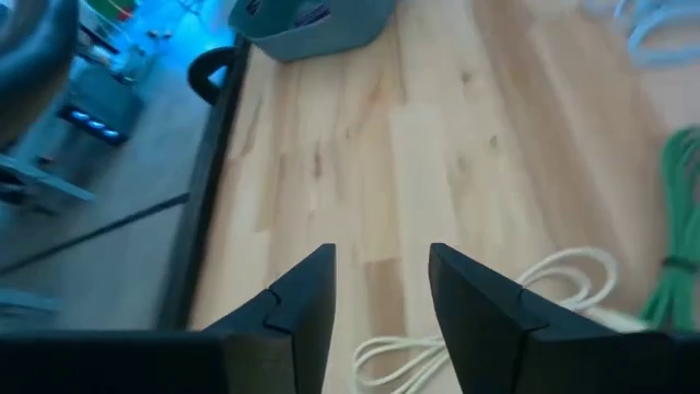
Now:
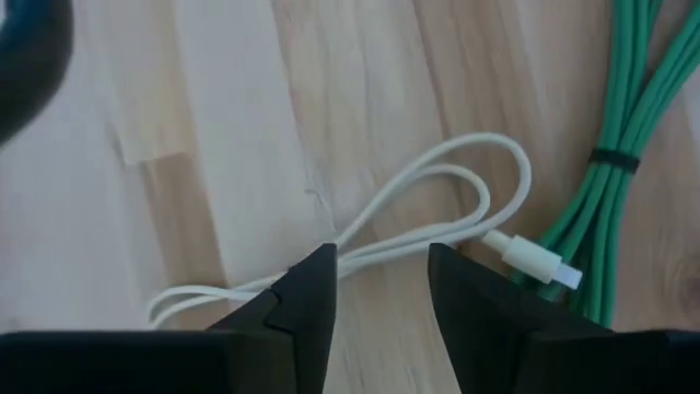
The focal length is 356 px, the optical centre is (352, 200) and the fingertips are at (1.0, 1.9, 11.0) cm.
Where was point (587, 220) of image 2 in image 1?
[665, 303]
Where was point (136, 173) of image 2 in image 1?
[361, 269]
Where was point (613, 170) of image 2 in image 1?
[676, 270]
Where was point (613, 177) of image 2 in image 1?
[677, 275]
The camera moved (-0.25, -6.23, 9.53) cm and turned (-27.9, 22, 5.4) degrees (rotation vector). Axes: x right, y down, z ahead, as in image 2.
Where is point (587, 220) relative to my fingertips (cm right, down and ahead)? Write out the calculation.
In image 1: (665, 303)
Lens distortion: small
Corrected for the turn = (665, 303) rotated by (27.9, -22, -5.4) degrees = (475, 103)
Shift in y = 103 - 220 = -117 px
Pixels from centre = 103 - 200 = -97 px
Depth = (focal length · move down - pixels from centre · move ahead) / shift = (356 · (-6.23) - (-97) · 9.53) / (-117) = (-2217.88 - (-924.41)) / (-117) = -1293.47 / (-117) = 11.1 cm
Right of the camera = (x - centre x) · depth / focal length = (587 - 352) · 11.1 / 356 = 7.3 cm
Down from the camera = (y - centre y) · depth / focal length = (220 - 200) · 11.1 / 356 = 0.6 cm
From the fingertips = (right, down, depth) - fingertips = (7.3, 0.6, 11.1) - (1.0, 1.9, 11.0) = (6.3, -1.3, 0.1) cm
Between the fingers? no
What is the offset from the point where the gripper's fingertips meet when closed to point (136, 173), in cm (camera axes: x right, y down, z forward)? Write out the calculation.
In image 1: (361, 269)
Lens distortion: small
Corrected for the turn = (361, 269) rotated by (27.9, -22, -5.4) degrees = (212, 94)
Shift in y = 94 - 173 = -79 px
Pixels from centre = 94 - 200 = -106 px
Depth = (focal length · move down - pixels from centre · move ahead) / shift = (356 · (-6.23) - (-106) · 9.53) / (-79) = (-2217.88 - (-1010.18)) / (-79) = -1207.7 / (-79) = 15.3 cm
Right of the camera = (x - centre x) · depth / focal length = (136 - 352) · 15.3 / 356 = -9.3 cm
Down from the camera = (y - centre y) · depth / focal length = (173 - 200) · 15.3 / 356 = -1.2 cm
From the fingertips = (right, down, depth) - fingertips = (-9.3, -1.2, 15.3) - (1.0, 1.9, 11.0) = (-10.3, -3.1, 4.3) cm
Between the fingers? no
